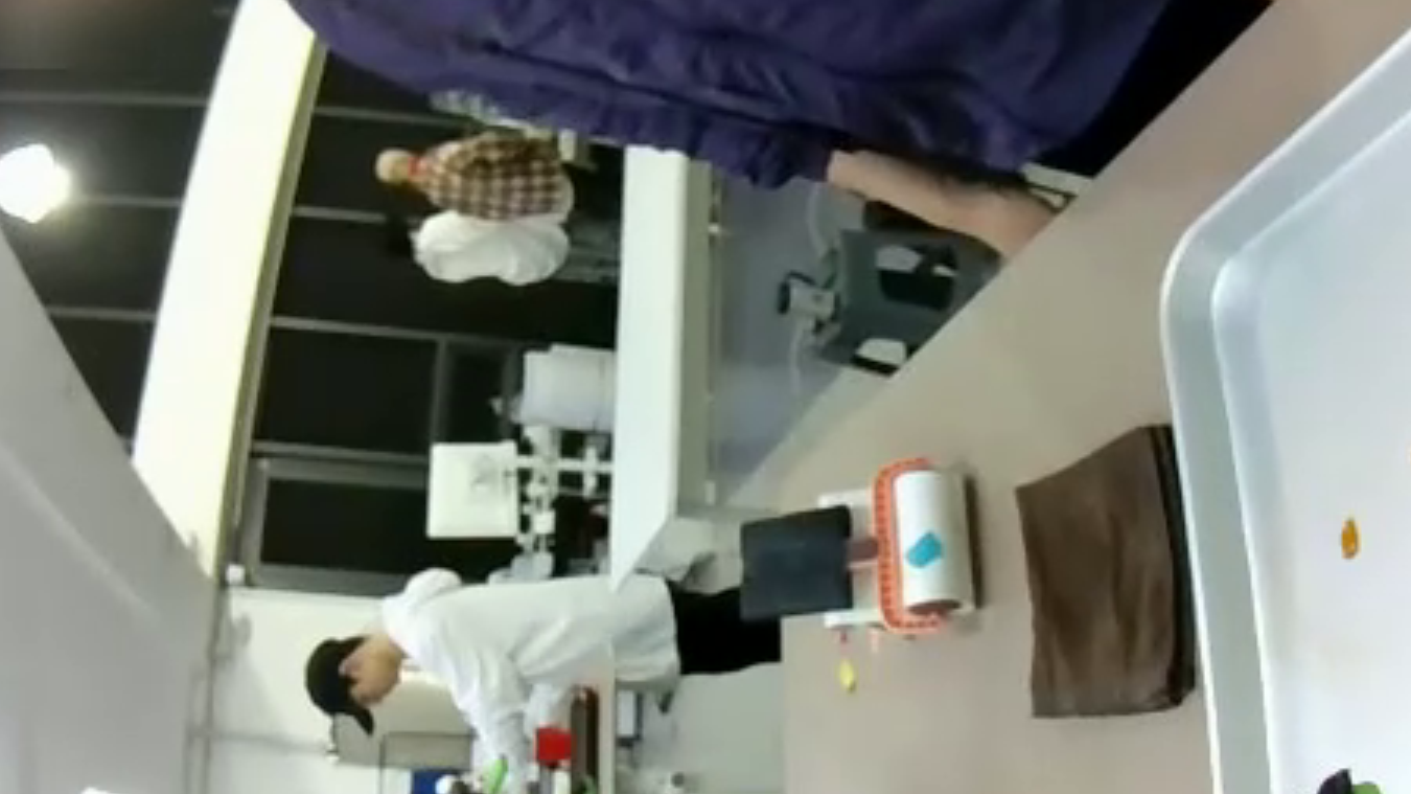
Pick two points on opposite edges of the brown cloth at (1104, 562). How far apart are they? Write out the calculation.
Real size ≈ 15.9 cm
Edges: (1096, 453), (1116, 713)
Apparent size = √((1116 − 1096)² + (713 − 453)²) = 261 px
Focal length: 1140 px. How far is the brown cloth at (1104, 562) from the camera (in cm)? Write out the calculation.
Distance from the camera = focal length × real size ÷ apparent size = 1140 × 15.9 ÷ 261 = 69.4 cm
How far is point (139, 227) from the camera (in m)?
5.843
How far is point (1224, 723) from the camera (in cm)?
52.4
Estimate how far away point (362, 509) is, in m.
6.164
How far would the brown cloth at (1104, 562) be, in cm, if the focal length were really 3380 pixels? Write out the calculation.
Distance from the camera = focal length × real size ÷ apparent size = 3380 × 15.9 ÷ 261 = 205.9 cm
